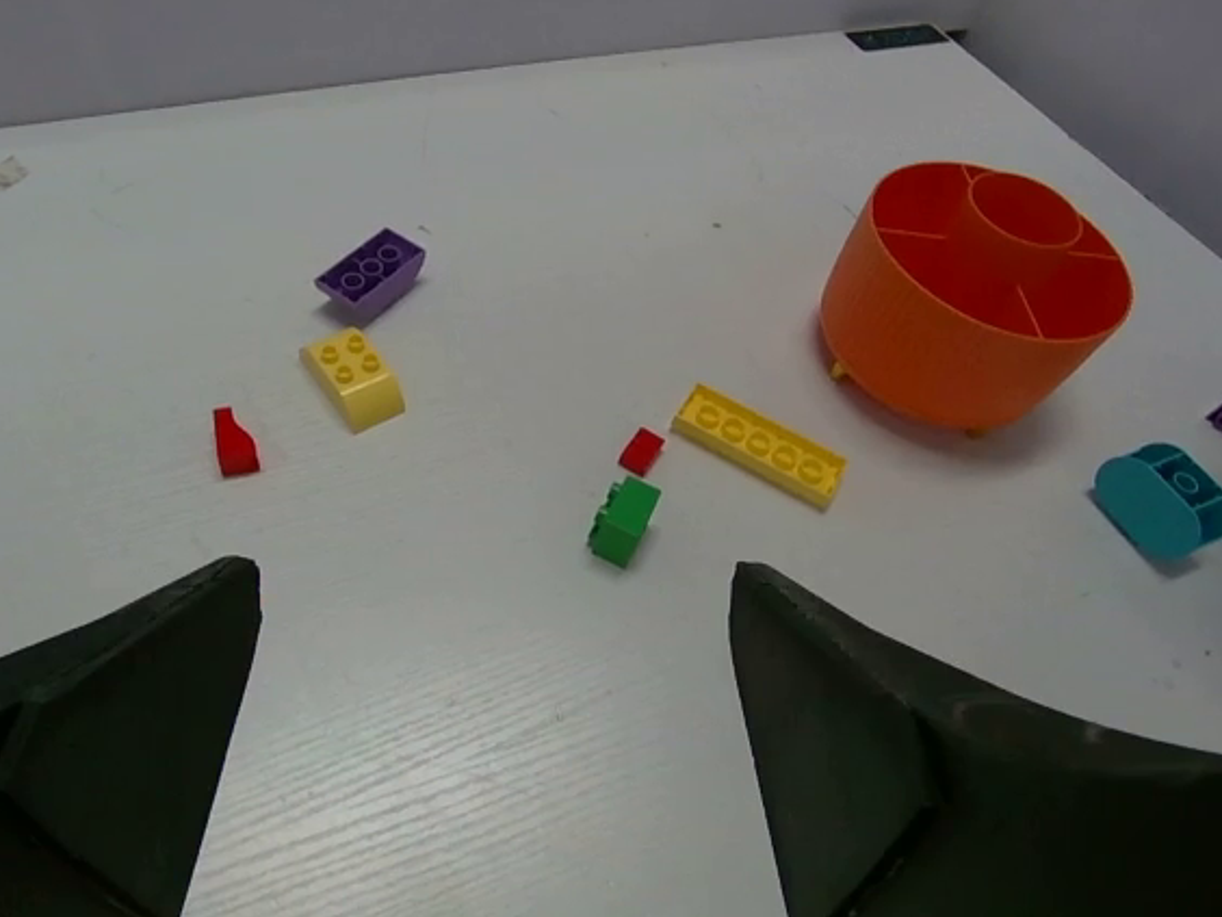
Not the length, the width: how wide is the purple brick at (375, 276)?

0.038 m

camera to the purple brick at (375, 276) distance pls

0.497 m

